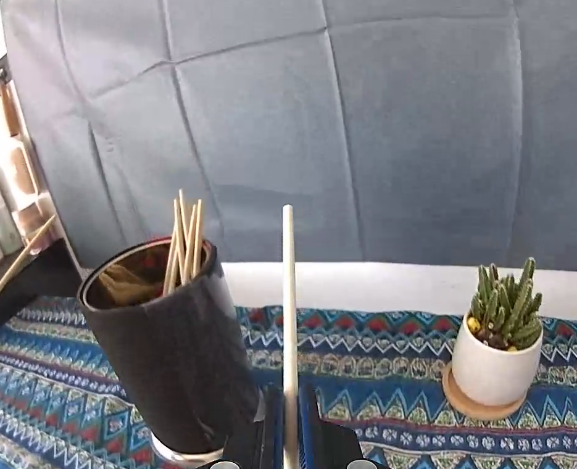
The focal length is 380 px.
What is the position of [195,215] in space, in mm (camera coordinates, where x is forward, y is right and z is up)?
(278, -68, 15)

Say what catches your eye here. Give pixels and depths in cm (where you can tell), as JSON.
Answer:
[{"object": "holder", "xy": [173, 349], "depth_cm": 22.6}, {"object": "pale chopstick", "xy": [290, 318]}, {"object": "white pot", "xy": [500, 361], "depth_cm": 23.9}]

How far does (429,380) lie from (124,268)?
0.286m

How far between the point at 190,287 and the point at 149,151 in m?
0.374

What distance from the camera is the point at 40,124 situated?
58.0 centimetres

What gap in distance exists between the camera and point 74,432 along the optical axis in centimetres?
31.0

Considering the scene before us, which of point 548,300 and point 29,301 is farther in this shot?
point 29,301

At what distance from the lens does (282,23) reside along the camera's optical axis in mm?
397

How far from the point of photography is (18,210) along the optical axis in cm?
62.6

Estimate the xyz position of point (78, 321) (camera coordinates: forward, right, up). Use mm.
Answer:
(514, -326, -123)

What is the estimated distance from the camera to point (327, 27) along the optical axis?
1.260 ft

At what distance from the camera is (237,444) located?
0.275ft

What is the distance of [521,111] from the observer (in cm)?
35.0

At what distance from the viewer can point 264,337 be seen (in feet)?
1.345

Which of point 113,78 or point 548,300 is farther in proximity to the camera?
point 113,78

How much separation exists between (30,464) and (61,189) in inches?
20.28

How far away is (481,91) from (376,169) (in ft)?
0.521

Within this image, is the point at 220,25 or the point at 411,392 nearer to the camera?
the point at 411,392
